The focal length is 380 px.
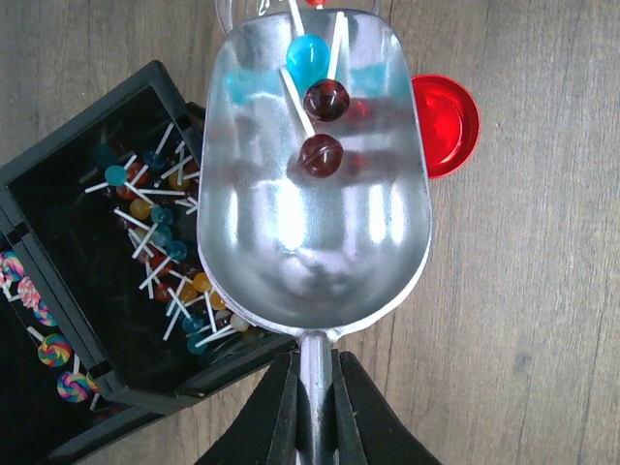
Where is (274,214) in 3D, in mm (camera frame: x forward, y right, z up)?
(107, -11, 6)

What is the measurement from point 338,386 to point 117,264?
22.9 centimetres

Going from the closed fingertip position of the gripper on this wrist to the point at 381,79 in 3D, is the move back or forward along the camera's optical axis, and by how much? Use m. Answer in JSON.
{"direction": "forward", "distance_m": 0.023}

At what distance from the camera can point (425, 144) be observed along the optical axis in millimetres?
252

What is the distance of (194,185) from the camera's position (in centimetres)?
26.1

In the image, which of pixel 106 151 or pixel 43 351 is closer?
pixel 106 151

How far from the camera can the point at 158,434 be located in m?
0.30

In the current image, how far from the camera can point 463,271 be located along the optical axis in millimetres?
260

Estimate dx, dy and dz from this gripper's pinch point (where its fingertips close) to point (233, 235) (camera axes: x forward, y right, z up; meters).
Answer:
(0.007, -0.022, 0.035)

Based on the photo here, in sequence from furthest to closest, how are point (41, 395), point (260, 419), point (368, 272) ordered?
point (41, 395) > point (368, 272) > point (260, 419)

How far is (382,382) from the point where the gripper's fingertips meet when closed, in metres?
0.20

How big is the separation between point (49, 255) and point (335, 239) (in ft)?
0.61

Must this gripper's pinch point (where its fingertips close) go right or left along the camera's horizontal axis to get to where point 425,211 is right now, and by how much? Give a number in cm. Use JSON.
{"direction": "right", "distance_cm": 2.8}

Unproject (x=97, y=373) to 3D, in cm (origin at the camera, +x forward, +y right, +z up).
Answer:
(21.4, -12.3, -7.8)

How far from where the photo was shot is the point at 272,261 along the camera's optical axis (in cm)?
10.2

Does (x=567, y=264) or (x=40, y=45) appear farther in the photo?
(x=40, y=45)

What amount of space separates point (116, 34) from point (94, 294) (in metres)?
0.19

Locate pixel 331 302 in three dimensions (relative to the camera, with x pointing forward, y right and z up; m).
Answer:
(0.094, 0.004, -0.017)

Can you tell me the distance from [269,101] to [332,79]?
2.2 centimetres

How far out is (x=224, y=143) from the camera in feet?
0.36

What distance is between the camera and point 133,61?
27.2cm

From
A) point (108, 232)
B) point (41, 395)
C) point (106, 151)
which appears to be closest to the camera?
point (106, 151)

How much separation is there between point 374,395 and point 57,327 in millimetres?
318

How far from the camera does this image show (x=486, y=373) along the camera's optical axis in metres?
0.27

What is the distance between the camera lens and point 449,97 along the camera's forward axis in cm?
24.4

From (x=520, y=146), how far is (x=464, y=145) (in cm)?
3.7

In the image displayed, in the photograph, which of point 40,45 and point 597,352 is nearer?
point 597,352
